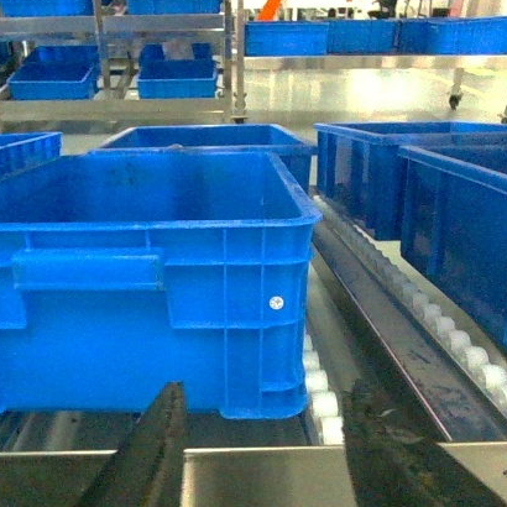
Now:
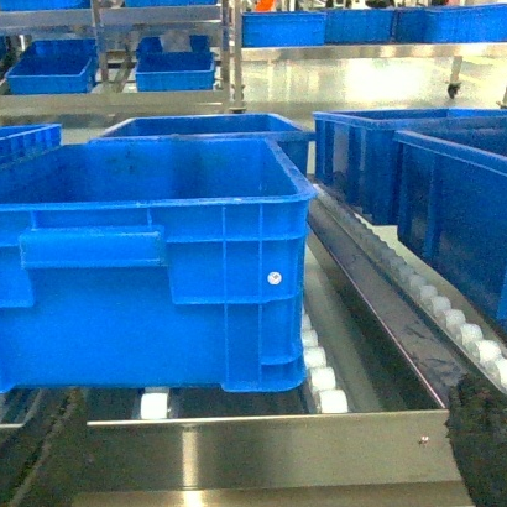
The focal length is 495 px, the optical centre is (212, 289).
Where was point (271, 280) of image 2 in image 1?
[273, 304]
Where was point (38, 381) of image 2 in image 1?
[31, 404]
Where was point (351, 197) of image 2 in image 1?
[353, 210]
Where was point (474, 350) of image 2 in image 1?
[480, 375]
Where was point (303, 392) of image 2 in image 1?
[305, 419]
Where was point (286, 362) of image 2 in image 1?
[287, 389]
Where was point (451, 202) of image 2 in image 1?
[457, 220]
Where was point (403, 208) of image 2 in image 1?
[407, 224]
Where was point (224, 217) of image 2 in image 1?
[225, 240]
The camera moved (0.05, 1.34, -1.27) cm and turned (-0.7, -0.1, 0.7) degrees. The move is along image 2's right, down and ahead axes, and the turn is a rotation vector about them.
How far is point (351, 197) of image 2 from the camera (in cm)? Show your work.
Match in image 1: (353, 210)
Lens distortion: small
With the camera's turn undone = (353, 210) rotated by (0.7, 0.1, -0.7) degrees = (353, 202)
Disparity in y = 202 - 197 = 5 px, too small to triangulate
Estimated depth ≈ 92.9 cm
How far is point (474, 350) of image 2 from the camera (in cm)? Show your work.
Match in image 1: (480, 375)
Lens distortion: small
With the camera's turn undone = (480, 375) rotated by (0.7, 0.1, -0.7) degrees = (482, 366)
Disparity in y = 366 - 350 = 16 px
Pixels from centre = 366 - 289 = 77 px
Depth = (focal length * move down - pixels from centre * move ahead) / disparity = (495 * 1.34 - 77 * (-1.27)) / 16 = (663.3 - (-97.79)) / 16 = 761.09 / 16 = 47.6 cm
